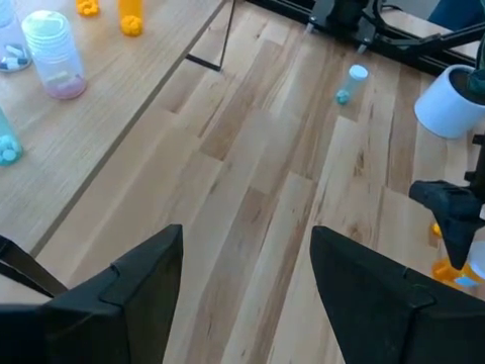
If someone said the camera shows the small white-capped bottle at pixel 44,24 on the gripper's left, would you disagree or agree?
Answer:
agree
If a curtain were drawn across the photo starting from the right edge, would the small white-capped bottle at pixel 44,24 be hidden before the centre is?
Answer:
no
